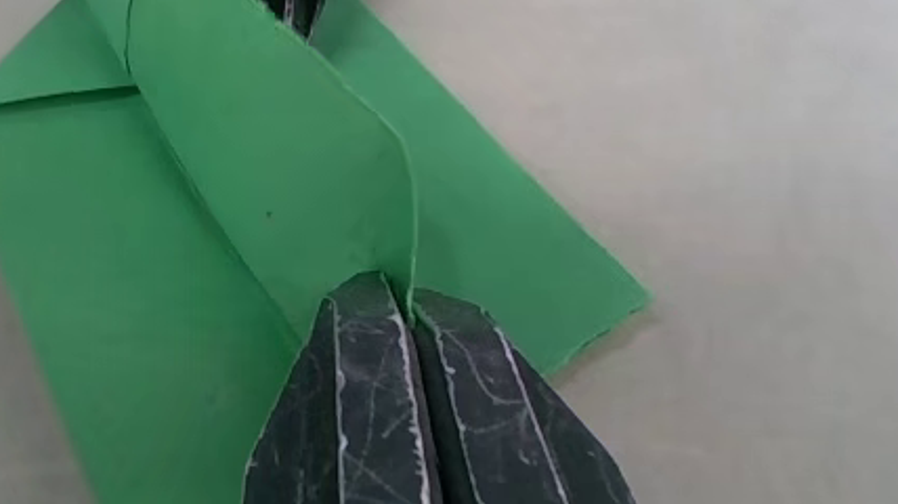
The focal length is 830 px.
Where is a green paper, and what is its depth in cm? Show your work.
Pixel: (181, 171)
Edges: (19, 306), (432, 78)
Apparent span = sqrt((432 - 19)^2 + (306 - 78)^2) = 472 px
Physical span ≈ 7.2 cm
Distance from the camera = focal length * physical span / apparent span = 830 * 7.2 / 472 = 12.7 cm
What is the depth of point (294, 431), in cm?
6.9
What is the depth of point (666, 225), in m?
0.117
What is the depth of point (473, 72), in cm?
13.5
